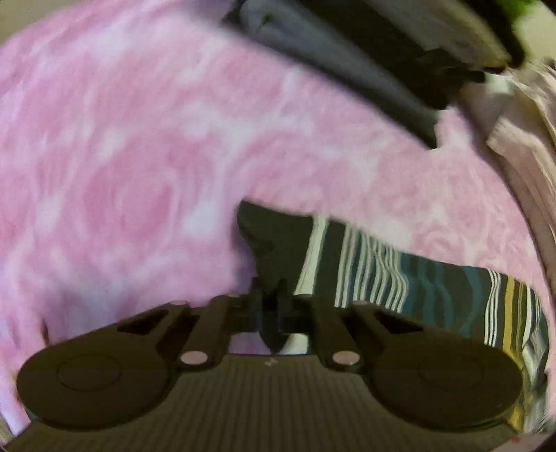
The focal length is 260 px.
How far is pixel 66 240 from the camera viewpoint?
0.428 feet

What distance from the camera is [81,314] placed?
120mm

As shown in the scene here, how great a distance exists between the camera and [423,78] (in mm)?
228

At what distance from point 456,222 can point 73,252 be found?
1.188ft

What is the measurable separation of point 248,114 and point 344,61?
0.146 m

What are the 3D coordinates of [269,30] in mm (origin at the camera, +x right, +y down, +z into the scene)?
(-1, -221, 243)

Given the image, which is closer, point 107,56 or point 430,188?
point 107,56

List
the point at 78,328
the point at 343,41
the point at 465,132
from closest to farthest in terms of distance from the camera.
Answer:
the point at 78,328 → the point at 343,41 → the point at 465,132

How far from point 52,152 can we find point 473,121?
0.609 metres

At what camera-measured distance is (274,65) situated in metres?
0.243

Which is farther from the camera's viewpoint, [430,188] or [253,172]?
[430,188]

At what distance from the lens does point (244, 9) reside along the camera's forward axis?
8.92 inches

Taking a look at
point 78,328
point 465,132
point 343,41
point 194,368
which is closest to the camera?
point 194,368

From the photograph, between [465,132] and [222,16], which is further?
[465,132]

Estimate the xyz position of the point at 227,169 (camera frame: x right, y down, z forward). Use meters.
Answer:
(-0.031, -0.037, 0.184)

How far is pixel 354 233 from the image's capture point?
7.48 inches

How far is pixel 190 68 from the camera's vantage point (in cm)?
20.8

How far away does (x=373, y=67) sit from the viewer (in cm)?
24.2

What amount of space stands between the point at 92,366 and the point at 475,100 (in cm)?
57.9

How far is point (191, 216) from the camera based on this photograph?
164 mm

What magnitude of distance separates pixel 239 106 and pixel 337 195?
0.113 m

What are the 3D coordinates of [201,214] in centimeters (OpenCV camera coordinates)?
(-4.5, -0.4, 16.7)

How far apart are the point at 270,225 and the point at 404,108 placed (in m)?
0.241
